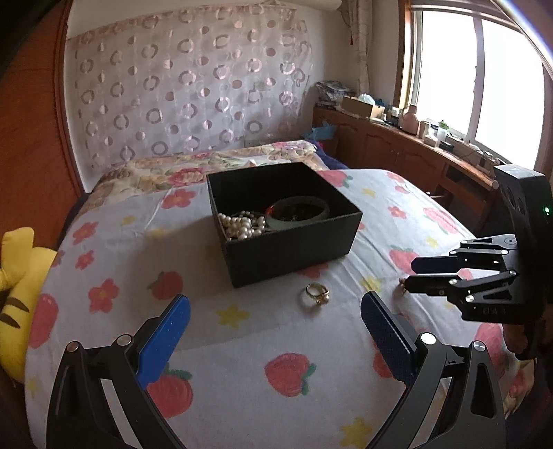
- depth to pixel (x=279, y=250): 173 millimetres
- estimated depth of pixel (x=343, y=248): 210 millimetres
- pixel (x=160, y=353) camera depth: 69 millimetres
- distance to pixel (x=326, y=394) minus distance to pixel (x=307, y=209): -140 millimetres
